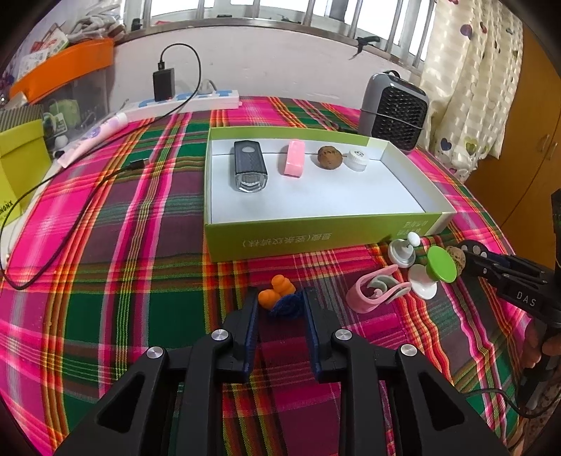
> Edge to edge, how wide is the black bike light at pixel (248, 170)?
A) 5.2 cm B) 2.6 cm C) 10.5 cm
B
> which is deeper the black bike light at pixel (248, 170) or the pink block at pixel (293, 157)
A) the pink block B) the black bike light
A
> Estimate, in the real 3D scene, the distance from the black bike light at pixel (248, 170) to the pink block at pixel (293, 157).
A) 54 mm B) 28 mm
A
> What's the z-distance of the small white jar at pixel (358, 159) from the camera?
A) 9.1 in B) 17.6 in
A
